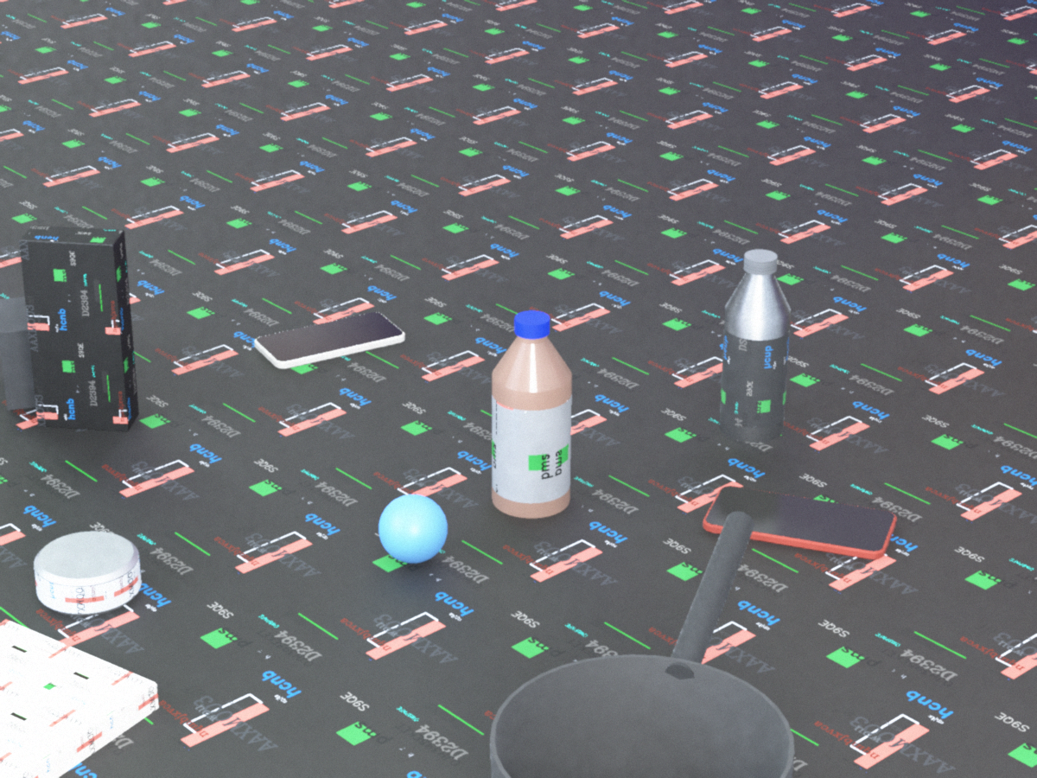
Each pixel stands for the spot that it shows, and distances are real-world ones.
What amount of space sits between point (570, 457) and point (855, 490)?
0.262 metres

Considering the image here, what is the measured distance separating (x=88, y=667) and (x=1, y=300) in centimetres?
58.0

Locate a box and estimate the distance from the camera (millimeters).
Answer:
[79, 328], 2079 millimeters

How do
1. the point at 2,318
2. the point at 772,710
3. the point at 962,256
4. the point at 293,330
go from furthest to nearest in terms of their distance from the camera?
the point at 962,256 → the point at 293,330 → the point at 2,318 → the point at 772,710

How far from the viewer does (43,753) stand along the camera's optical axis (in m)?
1.624

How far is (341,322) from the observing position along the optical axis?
2.325 m

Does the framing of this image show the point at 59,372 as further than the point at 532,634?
Yes

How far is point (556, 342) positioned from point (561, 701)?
0.780 meters

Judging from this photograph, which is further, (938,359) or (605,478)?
(938,359)

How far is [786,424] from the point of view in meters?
2.141

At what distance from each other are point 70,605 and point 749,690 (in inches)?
23.36

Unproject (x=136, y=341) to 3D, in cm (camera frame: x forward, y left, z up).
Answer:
(230.3, 39.0, 4.9)

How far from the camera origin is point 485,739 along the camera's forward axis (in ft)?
5.510

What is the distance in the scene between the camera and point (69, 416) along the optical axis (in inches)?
83.53

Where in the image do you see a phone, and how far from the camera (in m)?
(328, 340), 2.287 m

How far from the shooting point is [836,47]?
3.183 meters

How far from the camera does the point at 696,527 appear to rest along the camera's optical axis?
1.964m

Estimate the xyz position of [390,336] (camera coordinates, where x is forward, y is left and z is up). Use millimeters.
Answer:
(2295, 131, 53)

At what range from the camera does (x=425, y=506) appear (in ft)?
6.182
